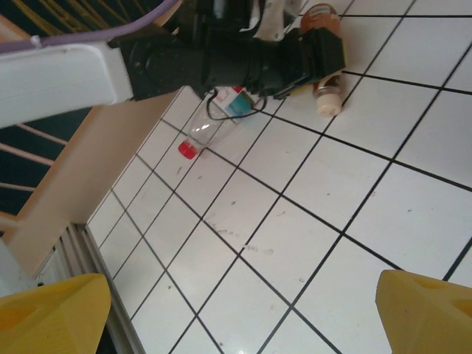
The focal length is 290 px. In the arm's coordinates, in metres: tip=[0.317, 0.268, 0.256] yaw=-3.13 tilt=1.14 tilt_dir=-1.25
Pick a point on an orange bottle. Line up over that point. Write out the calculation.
Orange bottle: pixel (321, 15)
Where the gripper would land: (390, 339)
Offset right in the picture ≈ 0.036 m (as if seen from straight overhead; perspective puts the point's pixel left of the landing spot)
Offset up in the picture ≈ 0.394 m
Picture right, in the arm's axes = (cos(yaw), sin(yaw)) = (cos(-3.13), sin(-3.13)) = (-1.000, -0.012)
Picture up, in the arm's axes = (-sin(yaw), cos(yaw)) = (0.012, -1.000)
Move = offset right × picture right + offset up × picture up = 0.036 × (-1.000, -0.012) + 0.394 × (0.012, -1.000) = (-0.031, -0.394) m
Goal = tip + move = (0.317, 0.268) + (-0.031, -0.394) = (0.286, -0.126) m
Length of the move = √((-0.031)² + (-0.394)²) = 0.395 m
Lined up before the move (within 0.02 m)? 0.395 ≥ 0.02, so no
